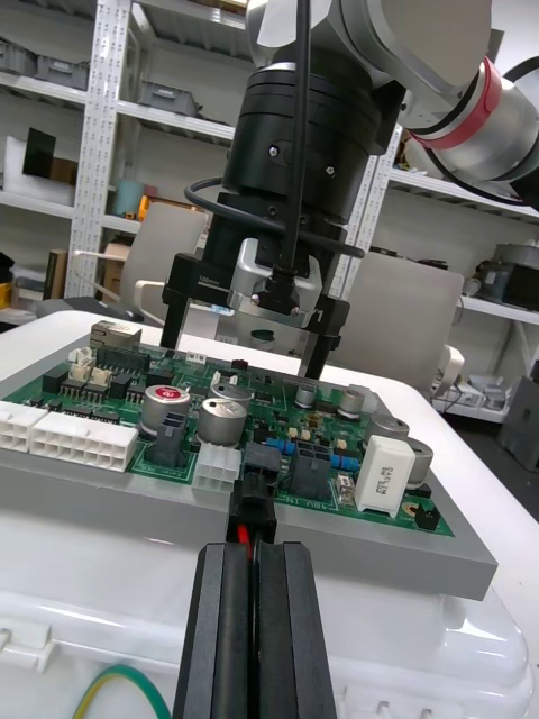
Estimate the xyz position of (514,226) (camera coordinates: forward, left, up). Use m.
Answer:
(2.891, -1.649, 0.872)

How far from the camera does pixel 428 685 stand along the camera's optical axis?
0.486 ft

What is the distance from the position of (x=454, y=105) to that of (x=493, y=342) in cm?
318.4

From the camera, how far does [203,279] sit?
0.276 meters

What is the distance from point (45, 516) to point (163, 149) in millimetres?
2868

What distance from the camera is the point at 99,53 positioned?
209.0 cm

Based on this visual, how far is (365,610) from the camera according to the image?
0.145 metres

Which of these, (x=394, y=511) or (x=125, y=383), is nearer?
(x=394, y=511)

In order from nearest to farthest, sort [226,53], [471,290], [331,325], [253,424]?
[253,424]
[331,325]
[226,53]
[471,290]

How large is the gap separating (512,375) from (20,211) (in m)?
3.313

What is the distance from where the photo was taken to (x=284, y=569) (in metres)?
0.097

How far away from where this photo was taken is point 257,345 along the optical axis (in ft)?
9.209

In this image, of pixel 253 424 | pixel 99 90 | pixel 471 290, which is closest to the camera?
pixel 253 424

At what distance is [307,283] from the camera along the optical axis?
200 millimetres

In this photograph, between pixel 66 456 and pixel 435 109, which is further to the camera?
pixel 435 109

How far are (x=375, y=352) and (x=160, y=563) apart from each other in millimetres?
1751

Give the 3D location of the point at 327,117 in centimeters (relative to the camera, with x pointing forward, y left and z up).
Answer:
(23.7, -3.3, 13.1)

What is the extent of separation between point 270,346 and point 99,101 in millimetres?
1622

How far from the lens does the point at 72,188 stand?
233.9 centimetres

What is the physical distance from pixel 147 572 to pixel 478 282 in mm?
3139

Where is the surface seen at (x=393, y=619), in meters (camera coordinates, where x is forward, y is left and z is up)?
(0.147, -0.043, -0.088)

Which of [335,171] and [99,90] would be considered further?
[99,90]

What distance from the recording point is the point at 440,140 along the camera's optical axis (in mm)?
324
